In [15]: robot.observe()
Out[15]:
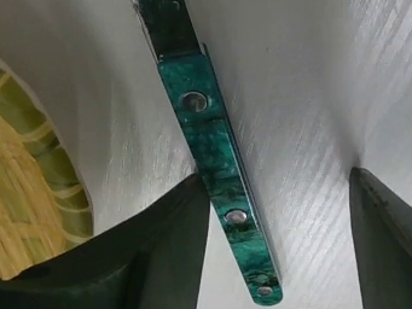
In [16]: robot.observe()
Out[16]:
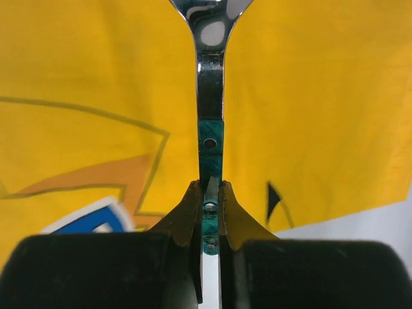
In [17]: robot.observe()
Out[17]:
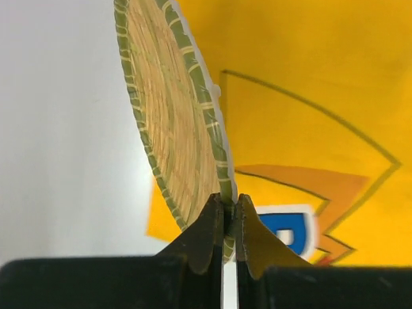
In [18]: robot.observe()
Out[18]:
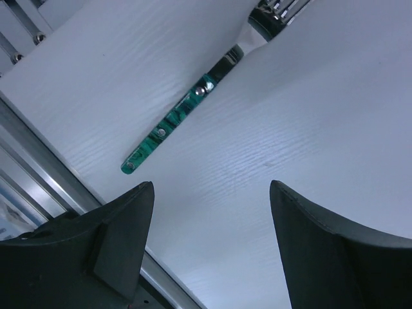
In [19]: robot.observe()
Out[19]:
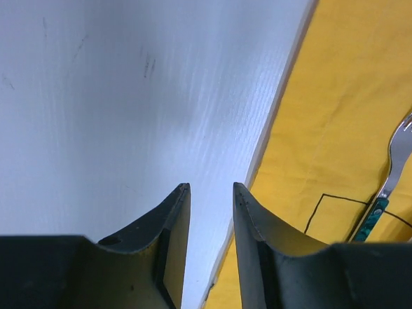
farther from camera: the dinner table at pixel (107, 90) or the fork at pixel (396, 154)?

Looks like the fork.

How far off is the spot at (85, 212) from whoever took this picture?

Estimated at 20.2 centimetres.

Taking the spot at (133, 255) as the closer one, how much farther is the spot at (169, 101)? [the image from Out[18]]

It's 8.7 centimetres deeper.

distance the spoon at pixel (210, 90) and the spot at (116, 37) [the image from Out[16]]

About 14.4 centimetres, straight-line.

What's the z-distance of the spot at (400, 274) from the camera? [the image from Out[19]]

Somewhere near 3.1 centimetres.

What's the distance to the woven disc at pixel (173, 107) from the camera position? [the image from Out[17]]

The depth is 18.4 centimetres.

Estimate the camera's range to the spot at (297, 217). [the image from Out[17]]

Depth: 28.8 centimetres.

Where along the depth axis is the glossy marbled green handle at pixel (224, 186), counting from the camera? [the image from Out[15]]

14.3 centimetres.

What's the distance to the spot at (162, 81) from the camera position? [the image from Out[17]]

18.7 centimetres from the camera.

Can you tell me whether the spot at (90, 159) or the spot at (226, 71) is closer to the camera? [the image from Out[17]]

The spot at (226, 71).

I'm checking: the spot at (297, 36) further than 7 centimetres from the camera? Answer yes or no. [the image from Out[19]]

yes

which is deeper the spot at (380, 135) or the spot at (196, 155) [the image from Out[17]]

The more distant is the spot at (380, 135).

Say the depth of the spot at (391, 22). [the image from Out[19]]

About 16.2 centimetres from the camera.

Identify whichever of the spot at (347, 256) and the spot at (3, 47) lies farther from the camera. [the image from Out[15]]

The spot at (347, 256) is more distant.

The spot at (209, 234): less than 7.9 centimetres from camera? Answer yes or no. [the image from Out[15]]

no

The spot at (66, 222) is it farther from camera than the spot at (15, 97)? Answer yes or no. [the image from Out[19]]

yes

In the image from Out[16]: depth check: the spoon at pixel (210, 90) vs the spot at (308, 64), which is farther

The spot at (308, 64) is further.

